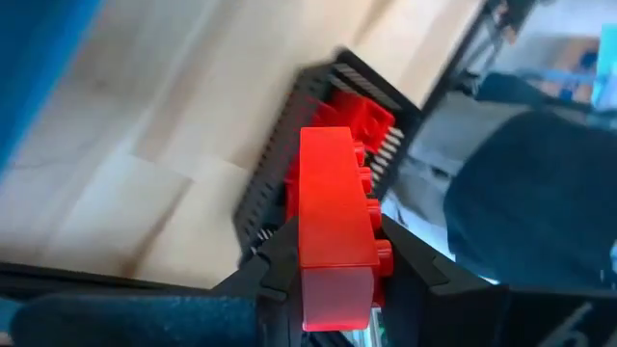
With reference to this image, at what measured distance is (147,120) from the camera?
0.604 ft

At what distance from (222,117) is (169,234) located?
0.300 feet

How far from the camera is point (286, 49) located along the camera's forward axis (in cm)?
21.8

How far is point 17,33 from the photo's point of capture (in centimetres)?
13.8

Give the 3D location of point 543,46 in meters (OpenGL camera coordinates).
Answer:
(1.565, 0.873, -2.076)

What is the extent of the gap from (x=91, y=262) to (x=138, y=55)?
0.13 metres

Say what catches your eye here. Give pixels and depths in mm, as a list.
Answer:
- red block (332,222): 89 mm

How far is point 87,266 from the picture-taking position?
0.644 ft

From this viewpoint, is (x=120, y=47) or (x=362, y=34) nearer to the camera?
(x=120, y=47)

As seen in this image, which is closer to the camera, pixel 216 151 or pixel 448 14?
pixel 216 151

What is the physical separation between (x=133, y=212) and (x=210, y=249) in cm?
6.7

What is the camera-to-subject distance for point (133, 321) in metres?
0.04

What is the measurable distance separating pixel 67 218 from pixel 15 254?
3.0cm

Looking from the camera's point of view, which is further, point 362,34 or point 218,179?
point 362,34

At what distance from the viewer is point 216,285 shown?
0.199 ft

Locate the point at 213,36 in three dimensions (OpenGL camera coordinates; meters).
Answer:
(-0.059, 0.085, -0.188)

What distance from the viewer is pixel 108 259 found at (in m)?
0.20

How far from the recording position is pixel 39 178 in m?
0.17
